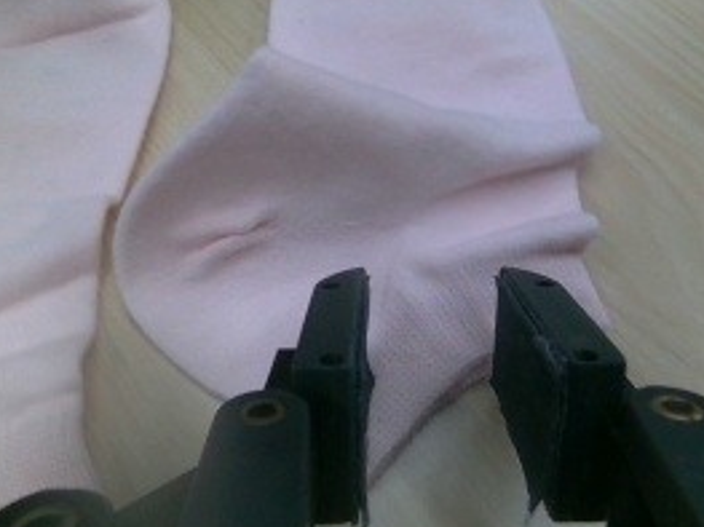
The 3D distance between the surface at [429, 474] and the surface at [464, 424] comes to 12mm.
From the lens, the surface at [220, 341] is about 100mm away.
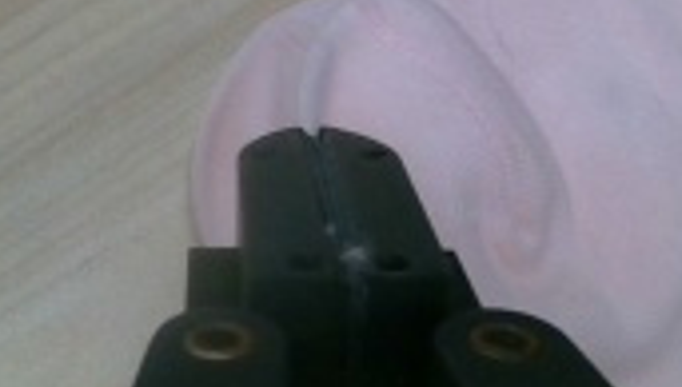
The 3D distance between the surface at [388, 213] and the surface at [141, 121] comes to 95mm.
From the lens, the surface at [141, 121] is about 170mm away.
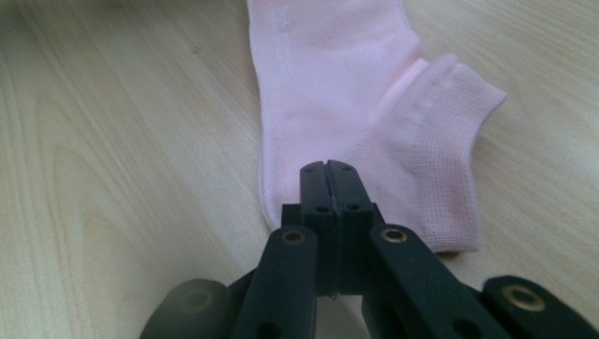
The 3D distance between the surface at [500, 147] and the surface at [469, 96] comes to 40mm.
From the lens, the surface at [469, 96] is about 101mm away.
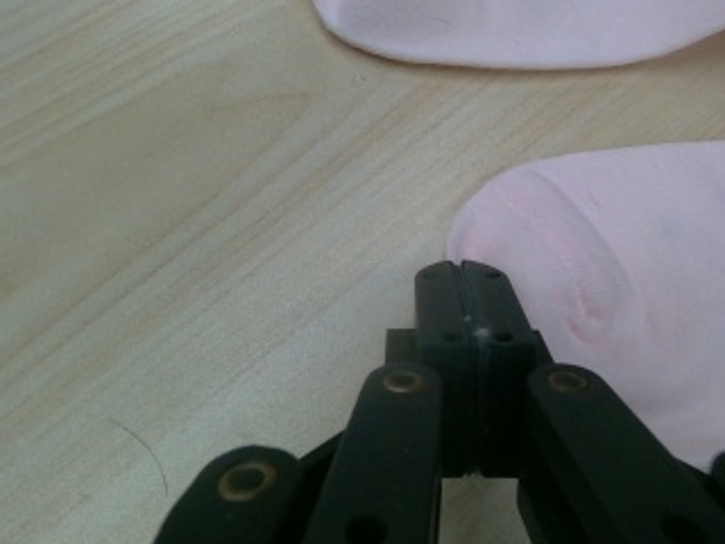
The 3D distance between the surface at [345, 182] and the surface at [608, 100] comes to 75mm.
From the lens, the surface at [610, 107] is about 128mm away.
